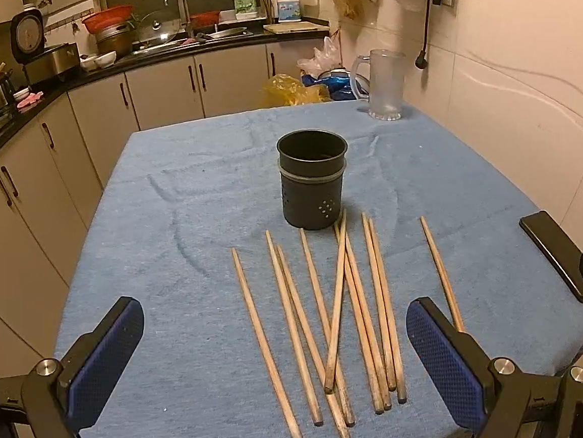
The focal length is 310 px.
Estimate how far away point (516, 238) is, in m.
0.335
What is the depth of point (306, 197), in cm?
35.4
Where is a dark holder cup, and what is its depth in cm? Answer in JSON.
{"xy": [316, 151], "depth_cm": 38.5}
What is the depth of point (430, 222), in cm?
37.8
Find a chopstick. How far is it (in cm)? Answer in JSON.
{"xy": [282, 398], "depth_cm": 22.1}
